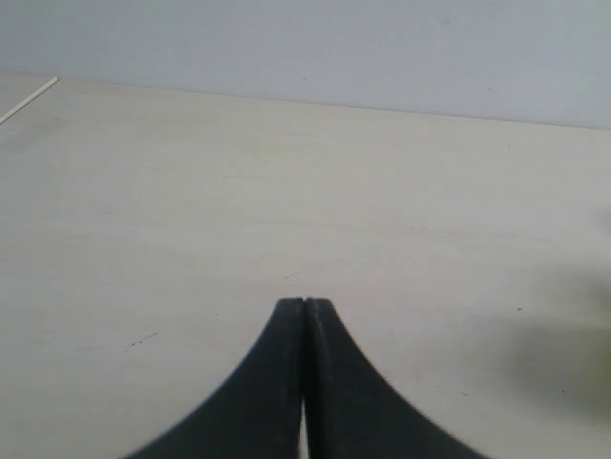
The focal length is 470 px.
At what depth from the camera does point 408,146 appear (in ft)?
1.869

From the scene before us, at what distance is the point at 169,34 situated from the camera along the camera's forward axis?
61.0cm

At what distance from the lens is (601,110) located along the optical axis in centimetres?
64.7

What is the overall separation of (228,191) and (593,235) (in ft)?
1.155

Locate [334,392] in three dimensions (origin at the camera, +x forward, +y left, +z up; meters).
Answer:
(0.076, -0.005, -0.030)

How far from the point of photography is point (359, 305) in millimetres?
353

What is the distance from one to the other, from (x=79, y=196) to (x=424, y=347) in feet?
1.075

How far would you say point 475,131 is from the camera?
622mm

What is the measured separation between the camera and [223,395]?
0.074m

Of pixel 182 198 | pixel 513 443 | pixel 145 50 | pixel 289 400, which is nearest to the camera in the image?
pixel 289 400

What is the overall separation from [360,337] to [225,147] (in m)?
0.287

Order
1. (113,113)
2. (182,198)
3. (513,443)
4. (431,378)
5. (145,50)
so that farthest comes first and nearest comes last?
(145,50), (113,113), (182,198), (431,378), (513,443)

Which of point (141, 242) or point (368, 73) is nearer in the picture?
point (141, 242)

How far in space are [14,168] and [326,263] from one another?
1.057 feet

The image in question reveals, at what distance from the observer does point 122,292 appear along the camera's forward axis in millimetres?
347

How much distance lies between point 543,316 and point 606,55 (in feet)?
1.379

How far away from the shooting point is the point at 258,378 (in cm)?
7.9

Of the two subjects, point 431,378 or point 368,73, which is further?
point 368,73

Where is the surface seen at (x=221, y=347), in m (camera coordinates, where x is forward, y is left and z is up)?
(0.313, 0.055, -0.093)

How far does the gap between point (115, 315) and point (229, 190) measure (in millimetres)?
171

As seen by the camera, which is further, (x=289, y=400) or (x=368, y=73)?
(x=368, y=73)

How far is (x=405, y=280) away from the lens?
37.9 cm

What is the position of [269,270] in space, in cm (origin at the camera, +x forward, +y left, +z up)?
(37.6, 2.7, -5.0)
